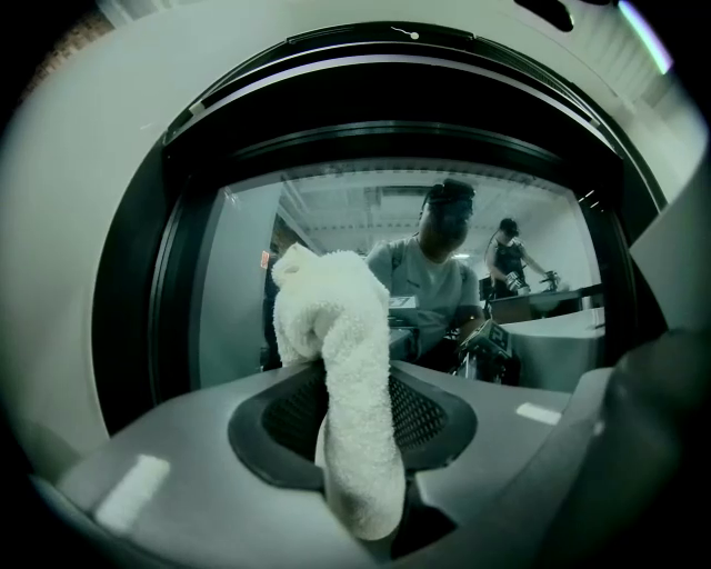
range to the surface at <471, 326> (cm): 51
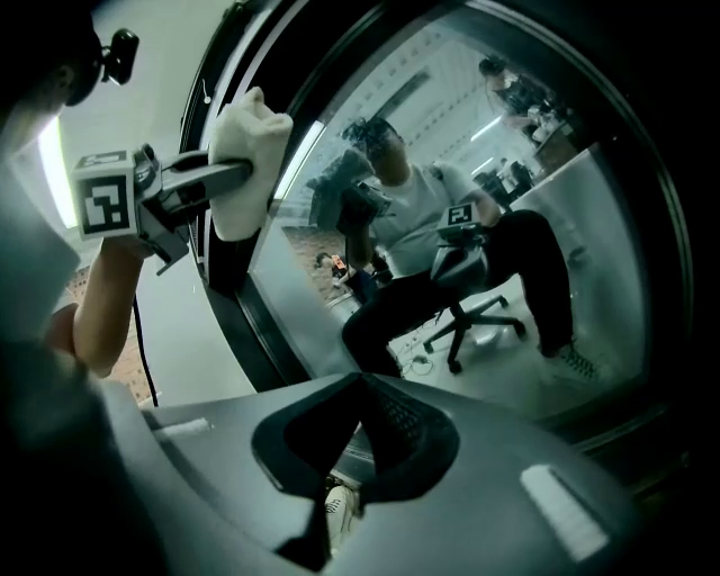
range to the surface at <504, 366> (cm): 56
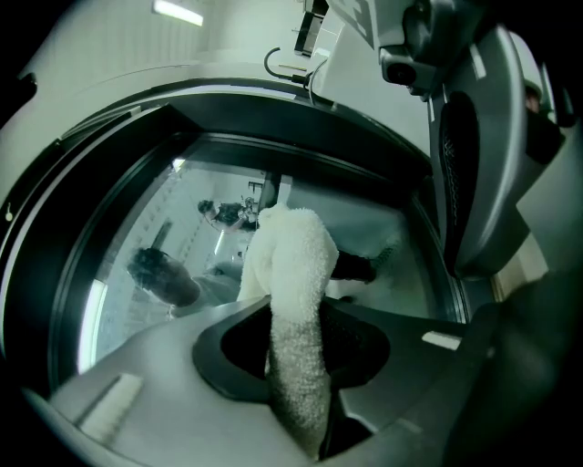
range to the surface at <394, 309> (cm): 48
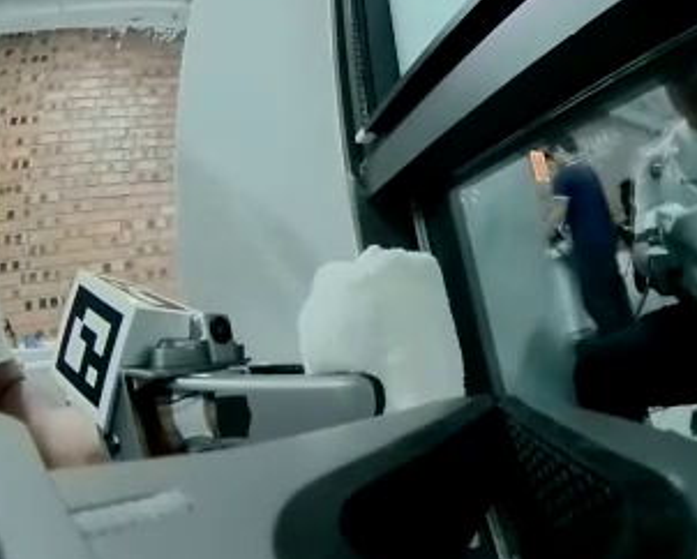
range to the surface at <395, 285> (cm): 17
